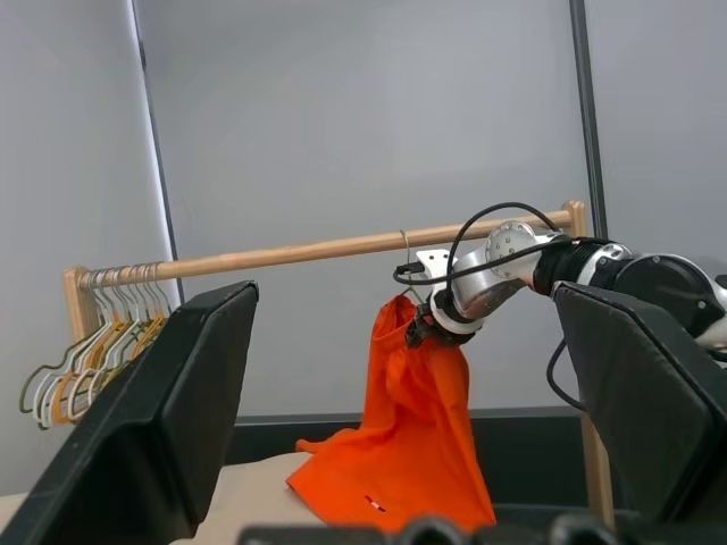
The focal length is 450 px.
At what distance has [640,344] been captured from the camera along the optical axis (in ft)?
0.240

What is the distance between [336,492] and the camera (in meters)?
0.513

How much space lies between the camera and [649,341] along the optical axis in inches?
2.83

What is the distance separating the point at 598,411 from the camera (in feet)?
0.293

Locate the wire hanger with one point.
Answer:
(406, 239)

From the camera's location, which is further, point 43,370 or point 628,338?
point 43,370

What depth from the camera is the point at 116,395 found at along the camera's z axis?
0.063 meters

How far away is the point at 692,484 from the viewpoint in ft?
0.208

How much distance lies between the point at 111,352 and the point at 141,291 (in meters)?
0.100

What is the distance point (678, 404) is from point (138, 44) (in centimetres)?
157.7

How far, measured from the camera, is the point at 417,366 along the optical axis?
0.557 meters

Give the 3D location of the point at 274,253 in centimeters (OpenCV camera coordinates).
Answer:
(-12.7, -2.6, 62.2)

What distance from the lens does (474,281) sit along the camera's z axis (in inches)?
18.17

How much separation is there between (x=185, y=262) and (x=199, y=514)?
2.108 ft

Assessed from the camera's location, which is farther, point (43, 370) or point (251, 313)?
point (43, 370)

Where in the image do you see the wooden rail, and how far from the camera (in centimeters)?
(284, 251), 61.0 centimeters

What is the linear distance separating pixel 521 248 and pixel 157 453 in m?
0.401

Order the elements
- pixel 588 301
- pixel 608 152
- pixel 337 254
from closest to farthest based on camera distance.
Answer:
pixel 588 301 < pixel 337 254 < pixel 608 152

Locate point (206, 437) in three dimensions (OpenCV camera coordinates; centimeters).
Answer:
(-2.6, 2.7, 7.2)
